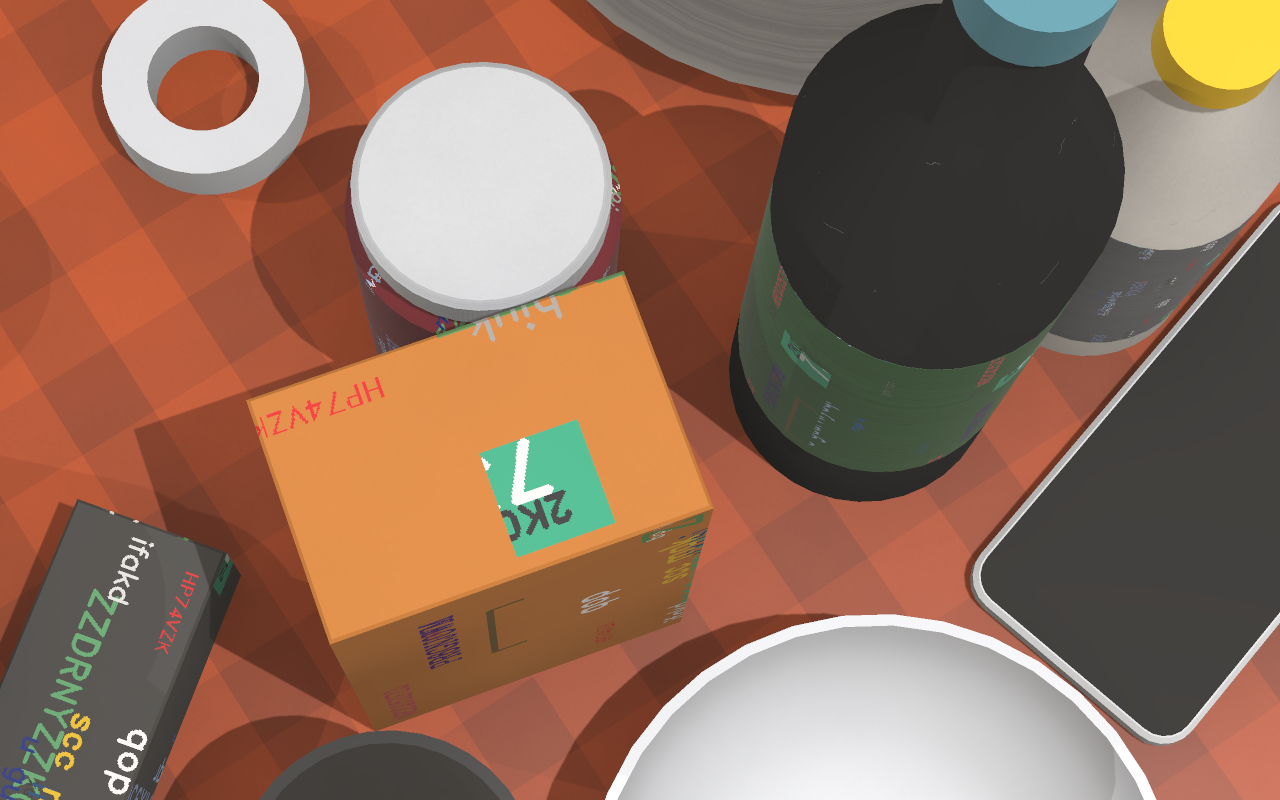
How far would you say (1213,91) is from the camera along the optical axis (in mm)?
613

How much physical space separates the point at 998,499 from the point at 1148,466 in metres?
0.043

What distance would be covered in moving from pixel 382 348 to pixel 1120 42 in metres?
0.213

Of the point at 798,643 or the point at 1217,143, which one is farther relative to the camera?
the point at 798,643

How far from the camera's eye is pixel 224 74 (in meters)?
0.789

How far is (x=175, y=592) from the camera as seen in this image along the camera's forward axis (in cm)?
71.5

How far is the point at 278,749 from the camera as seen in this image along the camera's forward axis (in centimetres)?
74.2

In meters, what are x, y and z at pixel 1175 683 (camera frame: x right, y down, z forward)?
(0.149, 0.079, 0.746)

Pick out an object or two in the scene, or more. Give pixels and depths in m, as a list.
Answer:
- bottle (922, 238): 0.563 m
- box (489, 499): 0.597 m

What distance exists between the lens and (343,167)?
78.3 cm

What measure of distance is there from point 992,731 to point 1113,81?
18.7 cm

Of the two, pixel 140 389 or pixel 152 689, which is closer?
pixel 152 689

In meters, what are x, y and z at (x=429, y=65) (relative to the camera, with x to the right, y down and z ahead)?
(-0.062, -0.099, 0.791)

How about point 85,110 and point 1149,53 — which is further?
point 85,110

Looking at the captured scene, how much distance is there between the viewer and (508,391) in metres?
0.603

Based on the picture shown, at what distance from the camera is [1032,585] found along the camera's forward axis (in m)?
0.751

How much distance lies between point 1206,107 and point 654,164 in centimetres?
20.7

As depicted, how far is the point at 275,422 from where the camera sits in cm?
59.9
